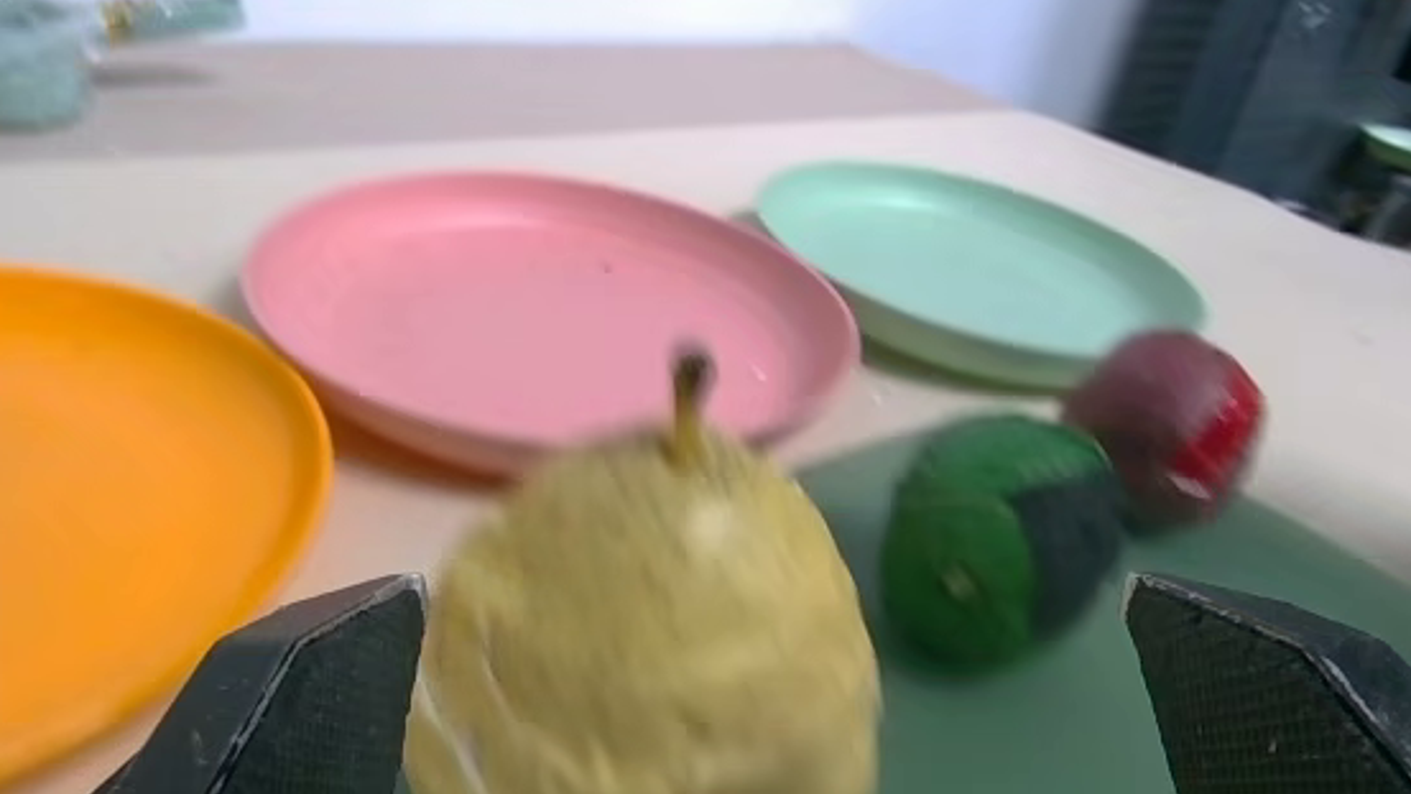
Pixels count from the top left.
Does the green ball measure under 1.2 inches across? no
Is the green ball to the right of the pale yellow pear or to the left of it, in the image? right
Seen from the wrist camera, is moving the green plate @ (973, 277) toward the pale yellow pear a move to the right or to the left? left
Relative to the photo, should the green plate @ (973, 277) be pushed down or up so it arrives at the green ball? down
For the green ball to reach the pale yellow pear, which vertical direction in the image does it need to move? down
Which is it for the green ball to reach the pale yellow pear: farther from the camera, or closer to it? closer
